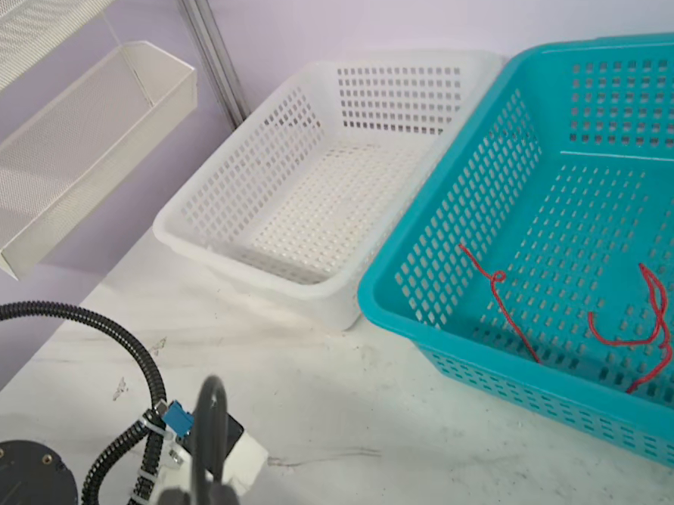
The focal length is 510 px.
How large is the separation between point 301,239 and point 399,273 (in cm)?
20.8

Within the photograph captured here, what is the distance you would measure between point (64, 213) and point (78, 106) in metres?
0.180

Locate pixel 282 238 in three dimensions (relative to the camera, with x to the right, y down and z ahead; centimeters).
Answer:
(-7.1, -1.6, 63.8)

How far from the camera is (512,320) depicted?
19.21 inches

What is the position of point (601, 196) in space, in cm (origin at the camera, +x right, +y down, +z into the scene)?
(23.3, -5.1, 56.4)

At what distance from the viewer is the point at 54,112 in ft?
1.940

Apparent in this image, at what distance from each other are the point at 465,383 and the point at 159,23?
63.1cm

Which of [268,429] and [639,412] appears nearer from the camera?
[639,412]

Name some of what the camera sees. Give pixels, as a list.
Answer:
- black cable (201, 426)

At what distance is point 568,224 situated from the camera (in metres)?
0.551

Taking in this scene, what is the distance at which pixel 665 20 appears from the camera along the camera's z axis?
544mm

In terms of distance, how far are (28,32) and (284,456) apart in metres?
0.454

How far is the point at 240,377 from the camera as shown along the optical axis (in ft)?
1.705

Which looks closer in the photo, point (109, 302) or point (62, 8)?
point (62, 8)

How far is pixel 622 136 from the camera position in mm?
583

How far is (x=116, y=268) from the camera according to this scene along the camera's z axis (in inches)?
27.22

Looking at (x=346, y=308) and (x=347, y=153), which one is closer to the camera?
(x=346, y=308)

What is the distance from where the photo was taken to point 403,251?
449 millimetres
